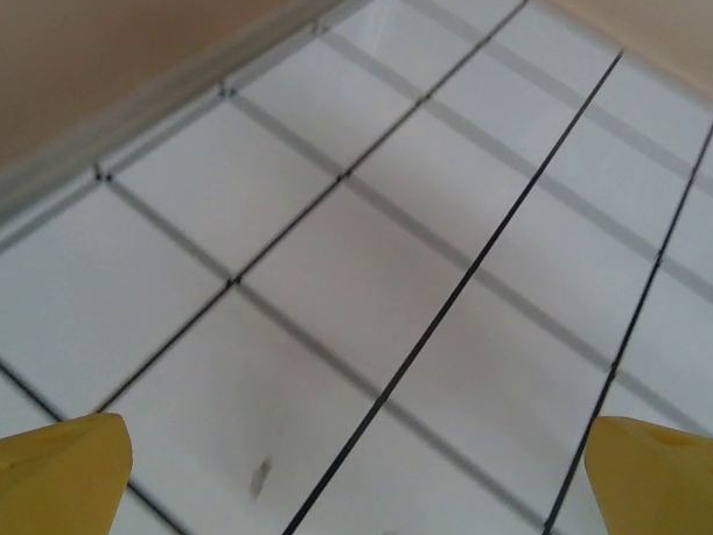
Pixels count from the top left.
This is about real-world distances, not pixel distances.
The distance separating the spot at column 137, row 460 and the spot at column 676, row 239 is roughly 36.5 centimeters.
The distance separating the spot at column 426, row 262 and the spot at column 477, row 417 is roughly 9.2 centimeters.
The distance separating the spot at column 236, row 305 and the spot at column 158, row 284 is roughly 4.2 centimeters.
